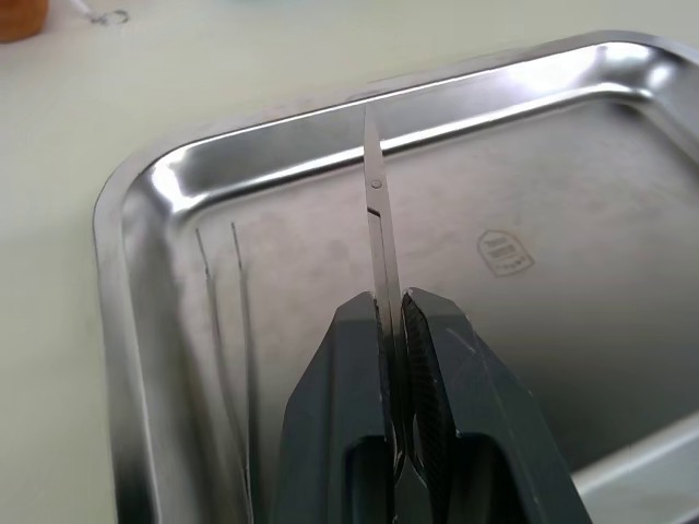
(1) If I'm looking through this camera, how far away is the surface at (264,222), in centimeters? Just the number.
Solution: 18.0
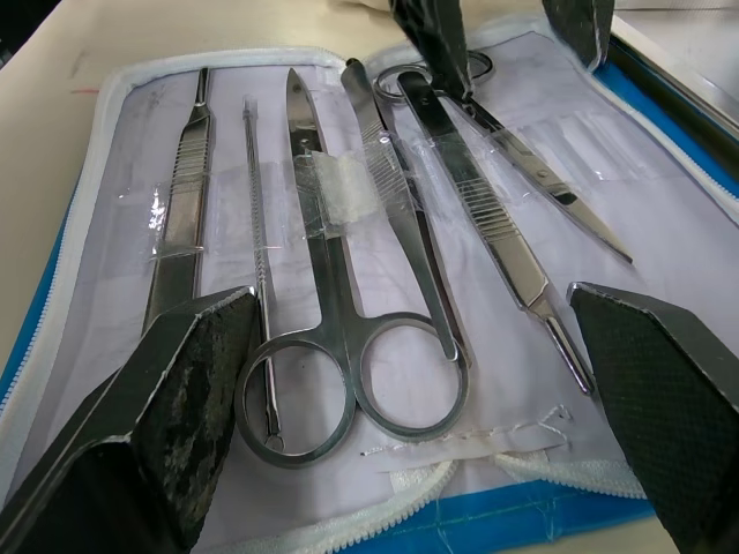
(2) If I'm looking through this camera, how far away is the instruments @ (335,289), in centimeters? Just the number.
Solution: 10.9
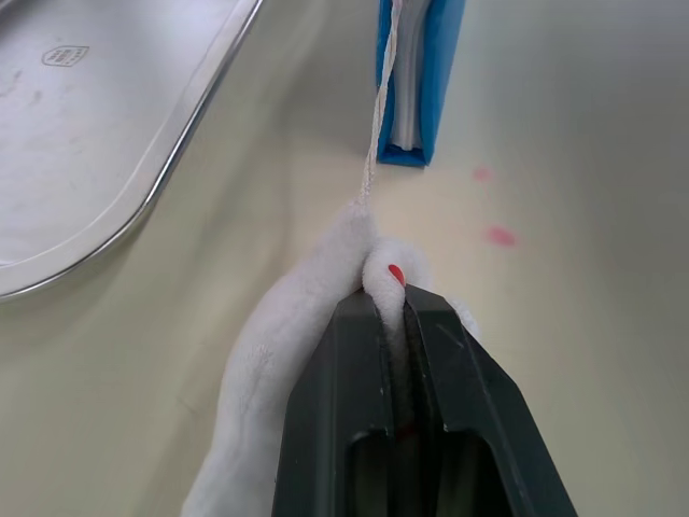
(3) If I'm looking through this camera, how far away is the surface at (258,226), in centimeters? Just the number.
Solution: 16.8
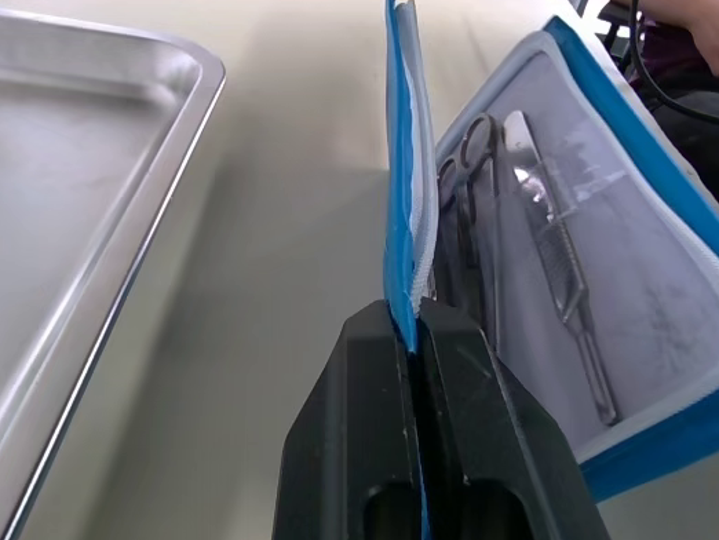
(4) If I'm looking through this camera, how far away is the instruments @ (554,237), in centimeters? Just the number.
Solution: 14.8
